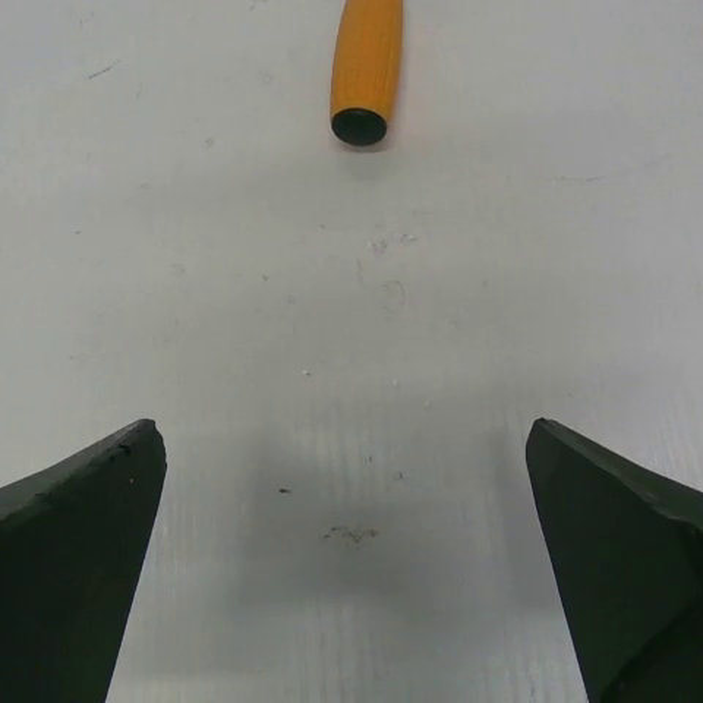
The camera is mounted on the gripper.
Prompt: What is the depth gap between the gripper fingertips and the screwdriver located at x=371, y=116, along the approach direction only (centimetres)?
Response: 11.4

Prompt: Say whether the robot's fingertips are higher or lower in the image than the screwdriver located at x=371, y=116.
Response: lower

